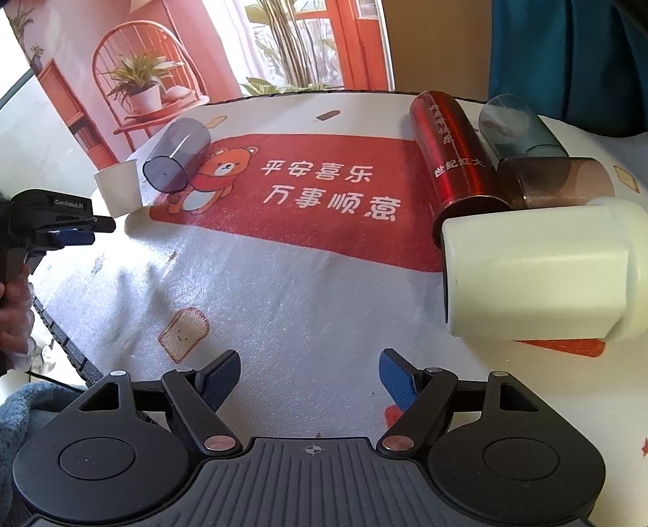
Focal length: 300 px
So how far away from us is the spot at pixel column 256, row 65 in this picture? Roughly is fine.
60 cm.
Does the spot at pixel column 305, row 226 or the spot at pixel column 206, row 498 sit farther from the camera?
The spot at pixel column 305, row 226.
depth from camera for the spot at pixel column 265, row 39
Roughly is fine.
53 cm.
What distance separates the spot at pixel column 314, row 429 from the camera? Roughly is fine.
17 cm.
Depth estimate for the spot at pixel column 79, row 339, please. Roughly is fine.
26 cm.
